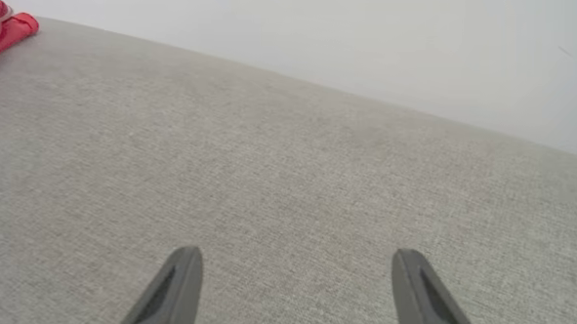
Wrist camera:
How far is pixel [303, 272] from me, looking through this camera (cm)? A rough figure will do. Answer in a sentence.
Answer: It's about 20 centimetres away.
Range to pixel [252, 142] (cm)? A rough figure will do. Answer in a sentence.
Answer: It's roughly 28 centimetres from the lens.
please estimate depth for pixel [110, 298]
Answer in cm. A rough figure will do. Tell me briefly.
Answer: Close to 18 centimetres.
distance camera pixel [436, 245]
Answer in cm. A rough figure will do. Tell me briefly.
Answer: About 21 centimetres.
